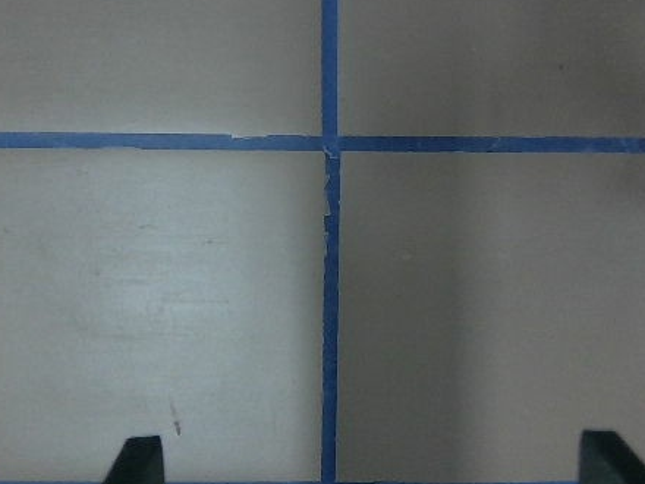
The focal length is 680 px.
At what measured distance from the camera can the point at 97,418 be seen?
0.465 m

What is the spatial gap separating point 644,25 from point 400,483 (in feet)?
1.118

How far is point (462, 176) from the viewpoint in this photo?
1.431 feet

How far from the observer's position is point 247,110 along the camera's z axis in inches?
16.66

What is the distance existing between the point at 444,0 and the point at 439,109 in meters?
0.066

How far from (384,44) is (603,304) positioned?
0.224m

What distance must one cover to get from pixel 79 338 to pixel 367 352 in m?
0.191

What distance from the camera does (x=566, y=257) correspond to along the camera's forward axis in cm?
44.9

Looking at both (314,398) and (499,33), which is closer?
(499,33)

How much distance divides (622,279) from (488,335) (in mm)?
95

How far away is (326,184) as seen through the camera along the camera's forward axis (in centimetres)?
43.5

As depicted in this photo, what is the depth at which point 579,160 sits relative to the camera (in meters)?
0.436

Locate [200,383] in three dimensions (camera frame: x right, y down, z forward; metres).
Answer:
(-0.082, 0.095, 0.462)

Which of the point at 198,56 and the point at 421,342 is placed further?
the point at 421,342

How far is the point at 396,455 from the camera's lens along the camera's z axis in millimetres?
477

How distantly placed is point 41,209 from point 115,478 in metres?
0.342

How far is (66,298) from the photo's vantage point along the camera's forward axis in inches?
17.56

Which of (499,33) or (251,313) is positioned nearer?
(499,33)

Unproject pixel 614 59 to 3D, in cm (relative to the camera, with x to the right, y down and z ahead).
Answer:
(18.3, -11.4, 42.2)

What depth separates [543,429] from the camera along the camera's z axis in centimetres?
47.6

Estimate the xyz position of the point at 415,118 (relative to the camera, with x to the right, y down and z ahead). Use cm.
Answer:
(5.9, -7.8, 42.7)
